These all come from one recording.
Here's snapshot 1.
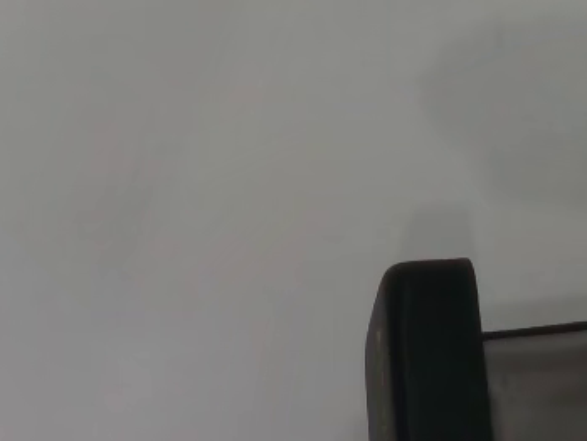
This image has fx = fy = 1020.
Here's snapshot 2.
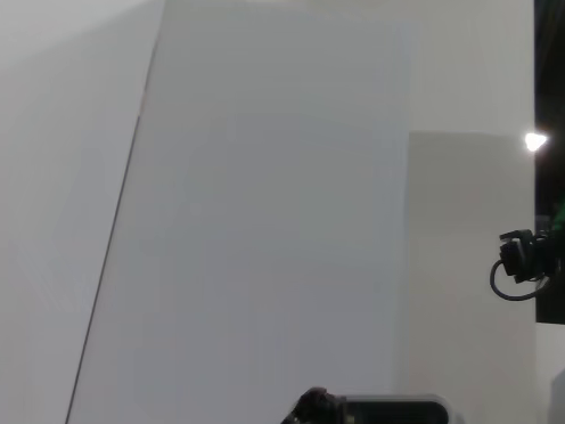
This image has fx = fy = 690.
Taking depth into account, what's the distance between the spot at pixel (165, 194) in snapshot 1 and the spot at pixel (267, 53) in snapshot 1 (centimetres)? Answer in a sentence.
From the spot at pixel (165, 194) in snapshot 1 to the spot at pixel (267, 53) in snapshot 1 it is 6.2 cm.
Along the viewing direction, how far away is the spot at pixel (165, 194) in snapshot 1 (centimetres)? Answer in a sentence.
The depth of the spot at pixel (165, 194) in snapshot 1 is 36.7 cm.
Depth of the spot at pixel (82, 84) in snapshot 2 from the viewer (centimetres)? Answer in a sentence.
The spot at pixel (82, 84) in snapshot 2 lies at roughly 82.0 cm from the camera.
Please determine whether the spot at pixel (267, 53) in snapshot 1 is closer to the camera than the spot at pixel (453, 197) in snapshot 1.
No
